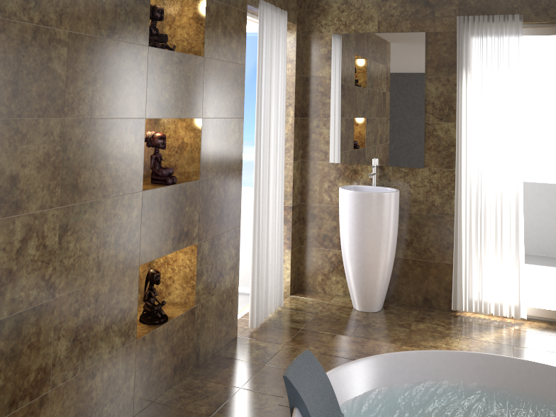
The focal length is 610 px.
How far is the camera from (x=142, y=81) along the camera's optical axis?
2.93m

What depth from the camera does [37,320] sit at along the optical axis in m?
2.49

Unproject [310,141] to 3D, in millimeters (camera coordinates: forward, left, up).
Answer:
(5193, -274, 560)

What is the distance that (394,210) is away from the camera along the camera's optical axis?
4.72 m

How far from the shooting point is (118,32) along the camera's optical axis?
2.70 m

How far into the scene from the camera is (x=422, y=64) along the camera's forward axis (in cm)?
476

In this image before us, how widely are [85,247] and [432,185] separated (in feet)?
9.83

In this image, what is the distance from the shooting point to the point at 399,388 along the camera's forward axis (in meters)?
3.42

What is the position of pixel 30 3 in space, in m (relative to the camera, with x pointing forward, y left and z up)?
(2.18, 0.93, 0.75)

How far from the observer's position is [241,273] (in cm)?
529

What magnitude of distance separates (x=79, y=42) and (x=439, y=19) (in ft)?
10.3

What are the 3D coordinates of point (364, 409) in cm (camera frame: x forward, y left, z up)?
(320, -41, -92)

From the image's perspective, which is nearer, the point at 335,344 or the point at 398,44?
the point at 335,344

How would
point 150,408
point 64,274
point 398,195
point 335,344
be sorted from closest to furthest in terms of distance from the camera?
point 64,274, point 150,408, point 335,344, point 398,195

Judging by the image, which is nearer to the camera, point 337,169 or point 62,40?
point 62,40

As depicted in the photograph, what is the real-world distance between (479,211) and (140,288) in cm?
259

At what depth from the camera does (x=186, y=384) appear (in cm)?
358

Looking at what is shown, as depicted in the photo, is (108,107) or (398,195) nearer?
(108,107)

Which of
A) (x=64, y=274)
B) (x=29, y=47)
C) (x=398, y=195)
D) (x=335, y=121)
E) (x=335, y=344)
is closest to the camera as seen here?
(x=29, y=47)

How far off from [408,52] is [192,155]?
2157 millimetres

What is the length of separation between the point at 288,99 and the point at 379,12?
1.03 metres

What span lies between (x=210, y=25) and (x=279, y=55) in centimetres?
107

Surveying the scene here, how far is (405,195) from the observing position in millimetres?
4968
